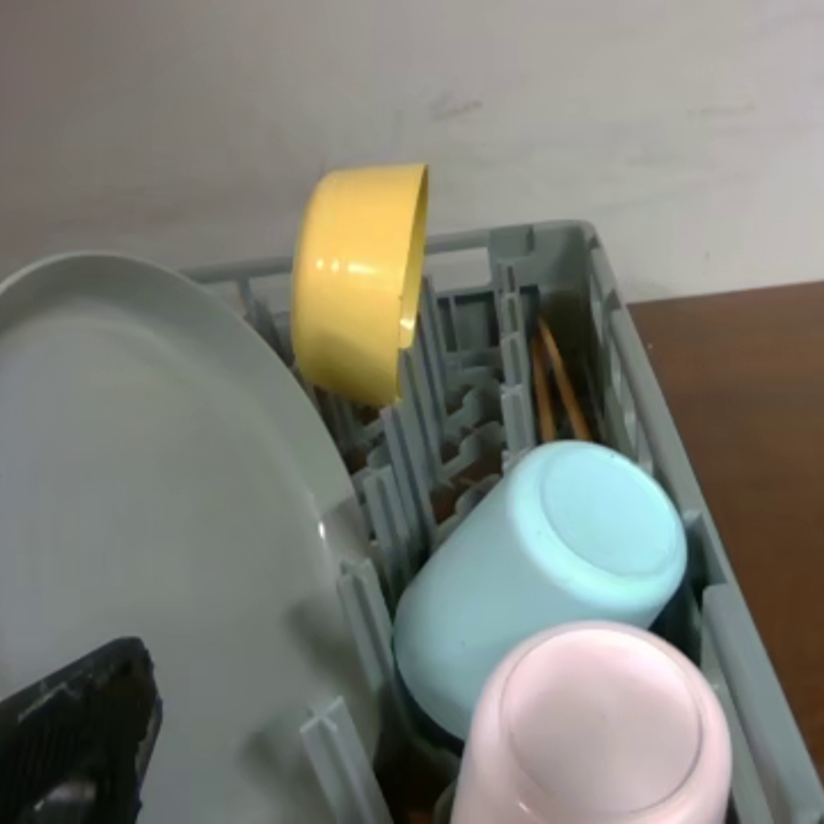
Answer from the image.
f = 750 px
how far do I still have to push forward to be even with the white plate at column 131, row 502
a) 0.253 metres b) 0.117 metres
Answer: b
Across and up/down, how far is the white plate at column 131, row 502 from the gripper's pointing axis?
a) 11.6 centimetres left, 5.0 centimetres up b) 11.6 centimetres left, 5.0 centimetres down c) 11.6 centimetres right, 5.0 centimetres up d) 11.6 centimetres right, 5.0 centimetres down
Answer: b
